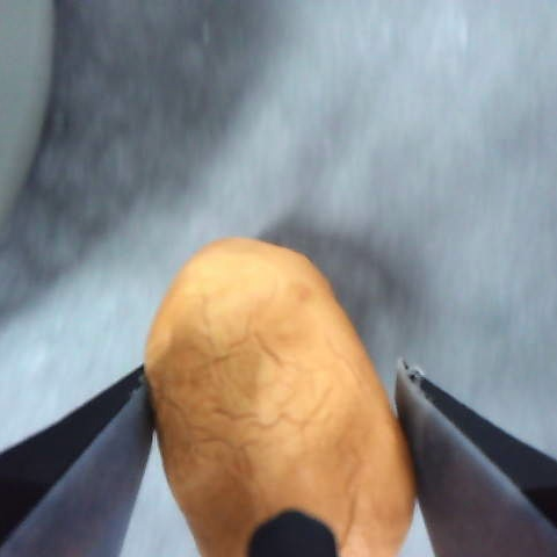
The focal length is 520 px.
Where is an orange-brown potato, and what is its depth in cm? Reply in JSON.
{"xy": [275, 422], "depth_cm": 9.4}
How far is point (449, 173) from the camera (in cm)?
16.5
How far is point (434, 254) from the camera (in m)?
0.163
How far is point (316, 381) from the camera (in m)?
0.098
